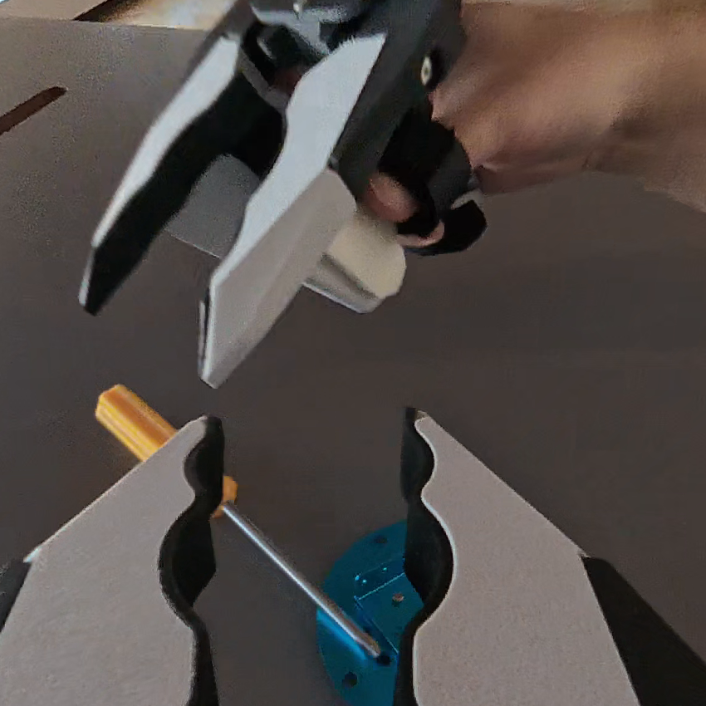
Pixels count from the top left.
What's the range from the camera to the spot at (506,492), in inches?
4.2 in.

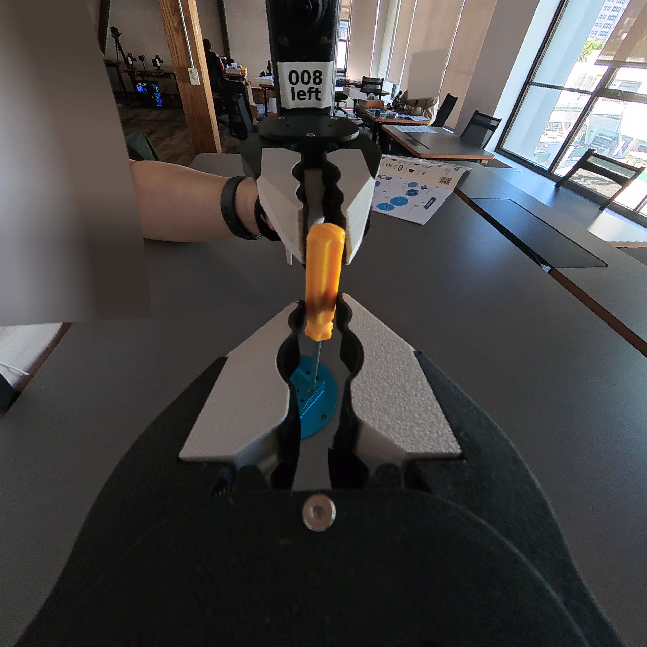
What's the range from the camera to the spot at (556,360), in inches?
10.8 in.

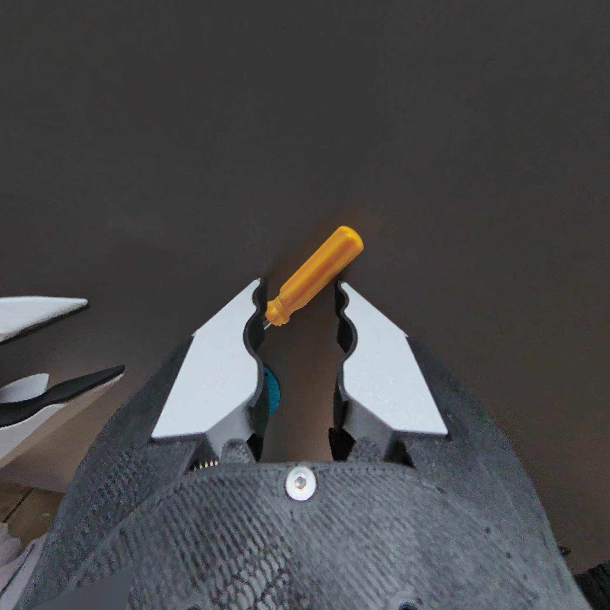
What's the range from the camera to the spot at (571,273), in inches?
5.9 in.

